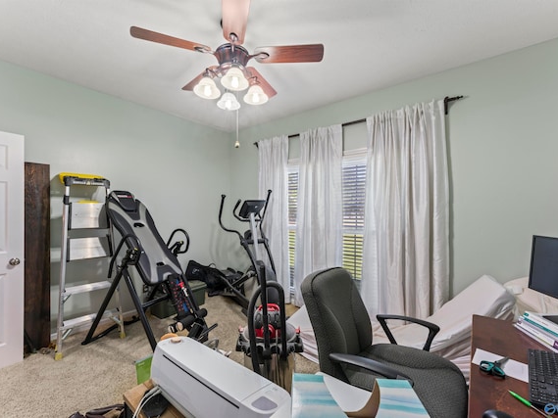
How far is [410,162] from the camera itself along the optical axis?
2.61 m

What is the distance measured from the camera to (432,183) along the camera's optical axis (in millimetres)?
2493

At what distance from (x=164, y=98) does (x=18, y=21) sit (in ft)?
4.40

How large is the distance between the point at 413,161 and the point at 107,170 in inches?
131

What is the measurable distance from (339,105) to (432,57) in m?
1.07

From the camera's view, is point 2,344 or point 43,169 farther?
point 43,169

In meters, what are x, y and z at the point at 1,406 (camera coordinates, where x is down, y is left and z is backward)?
(1.29, 1.81, -1.61)

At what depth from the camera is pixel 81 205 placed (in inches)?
94.8

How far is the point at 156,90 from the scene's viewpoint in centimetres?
280

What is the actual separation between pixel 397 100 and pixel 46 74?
354 centimetres

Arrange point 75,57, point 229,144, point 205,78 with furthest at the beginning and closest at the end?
point 229,144 > point 75,57 > point 205,78

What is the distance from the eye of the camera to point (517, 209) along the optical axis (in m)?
2.20

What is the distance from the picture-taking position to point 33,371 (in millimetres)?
1964

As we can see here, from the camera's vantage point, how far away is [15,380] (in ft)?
6.10

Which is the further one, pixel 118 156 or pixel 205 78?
pixel 118 156

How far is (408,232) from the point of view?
8.42 feet

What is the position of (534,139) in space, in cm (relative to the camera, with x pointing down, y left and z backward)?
(-56, -205, -213)

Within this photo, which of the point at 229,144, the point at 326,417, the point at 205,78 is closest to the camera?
the point at 326,417

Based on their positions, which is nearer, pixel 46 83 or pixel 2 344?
pixel 2 344

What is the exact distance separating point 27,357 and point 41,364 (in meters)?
0.23

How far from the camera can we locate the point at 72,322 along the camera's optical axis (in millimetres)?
2240

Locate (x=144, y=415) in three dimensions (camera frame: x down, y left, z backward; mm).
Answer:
(896, 582, -1089)

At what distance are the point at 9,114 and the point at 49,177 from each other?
0.62 metres
